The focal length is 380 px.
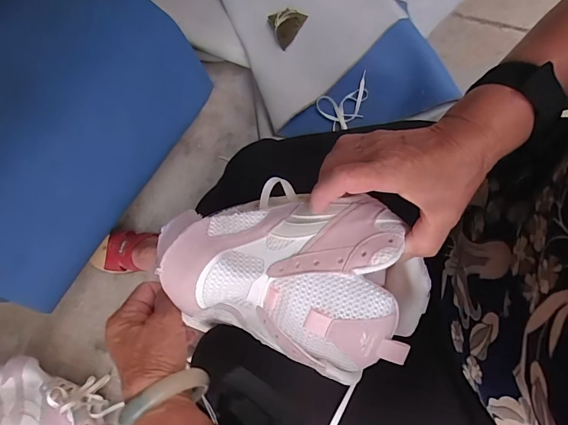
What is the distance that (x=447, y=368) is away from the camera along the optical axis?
0.330m

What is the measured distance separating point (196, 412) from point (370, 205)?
19.5 cm

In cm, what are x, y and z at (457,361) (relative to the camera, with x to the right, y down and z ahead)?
(15.0, 12.9, 32.8)

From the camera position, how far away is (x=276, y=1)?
3.668 feet

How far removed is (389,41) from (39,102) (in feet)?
2.388

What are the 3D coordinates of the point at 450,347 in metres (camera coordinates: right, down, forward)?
(0.146, 0.118, 0.333)

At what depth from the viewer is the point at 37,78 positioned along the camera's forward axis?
689mm

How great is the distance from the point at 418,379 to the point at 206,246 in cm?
21.7

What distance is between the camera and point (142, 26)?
0.655 meters

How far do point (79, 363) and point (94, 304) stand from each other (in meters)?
0.118

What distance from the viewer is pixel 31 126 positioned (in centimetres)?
70.8

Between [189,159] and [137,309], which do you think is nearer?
[137,309]

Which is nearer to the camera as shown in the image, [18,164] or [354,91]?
[18,164]

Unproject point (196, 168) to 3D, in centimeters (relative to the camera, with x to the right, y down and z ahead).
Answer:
(-19.7, -9.9, 85.8)

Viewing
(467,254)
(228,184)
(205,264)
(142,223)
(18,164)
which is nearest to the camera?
(205,264)

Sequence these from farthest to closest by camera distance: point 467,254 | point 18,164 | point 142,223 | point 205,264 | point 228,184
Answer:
point 142,223
point 18,164
point 228,184
point 467,254
point 205,264

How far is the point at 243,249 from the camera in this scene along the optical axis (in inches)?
11.83

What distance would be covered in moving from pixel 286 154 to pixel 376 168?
0.228m

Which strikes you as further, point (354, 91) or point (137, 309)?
point (354, 91)

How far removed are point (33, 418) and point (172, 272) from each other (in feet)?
1.882

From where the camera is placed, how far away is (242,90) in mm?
903

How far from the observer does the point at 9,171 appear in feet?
2.306

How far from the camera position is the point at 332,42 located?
1.080 metres
